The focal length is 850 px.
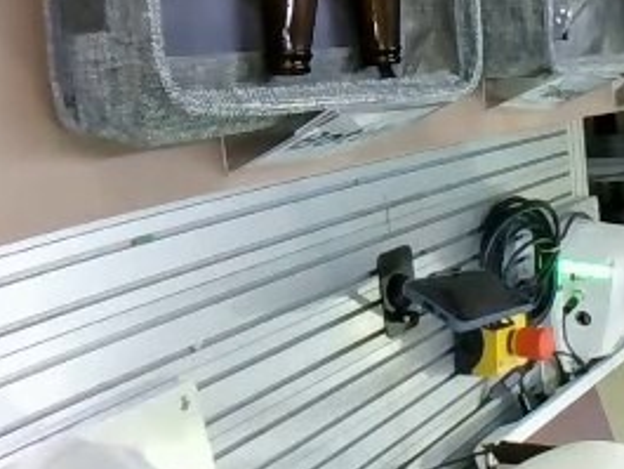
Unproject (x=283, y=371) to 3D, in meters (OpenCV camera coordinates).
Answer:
(-0.025, 0.116, 0.725)

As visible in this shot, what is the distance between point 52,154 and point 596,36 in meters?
0.616

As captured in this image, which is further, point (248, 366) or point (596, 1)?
point (596, 1)

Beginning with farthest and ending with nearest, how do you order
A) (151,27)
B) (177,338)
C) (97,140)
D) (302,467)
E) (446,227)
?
(446,227) → (302,467) → (177,338) → (97,140) → (151,27)

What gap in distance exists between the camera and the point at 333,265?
0.779 metres

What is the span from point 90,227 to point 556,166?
0.764 metres

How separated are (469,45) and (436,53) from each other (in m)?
0.025

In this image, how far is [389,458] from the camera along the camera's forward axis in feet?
2.784

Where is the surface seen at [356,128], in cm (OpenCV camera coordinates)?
(2.5, -6.0, 48.2)

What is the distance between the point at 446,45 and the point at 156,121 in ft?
0.856

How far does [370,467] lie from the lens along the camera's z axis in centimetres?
82.4

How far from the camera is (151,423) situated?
1.988ft

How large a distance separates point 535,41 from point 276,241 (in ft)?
0.890

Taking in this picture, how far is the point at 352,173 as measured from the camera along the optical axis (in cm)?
80.1

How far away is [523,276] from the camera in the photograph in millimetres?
1043

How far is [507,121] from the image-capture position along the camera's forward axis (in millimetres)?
751

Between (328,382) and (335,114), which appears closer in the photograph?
(335,114)

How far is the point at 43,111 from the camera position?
0.385 meters

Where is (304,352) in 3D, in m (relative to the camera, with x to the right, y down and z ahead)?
(-0.007, 0.103, 0.747)

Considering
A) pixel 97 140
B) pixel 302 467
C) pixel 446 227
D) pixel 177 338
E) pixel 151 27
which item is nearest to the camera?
pixel 151 27

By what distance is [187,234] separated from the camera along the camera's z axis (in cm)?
64.3

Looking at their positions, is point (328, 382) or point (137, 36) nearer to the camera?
point (137, 36)

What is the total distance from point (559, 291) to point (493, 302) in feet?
1.120
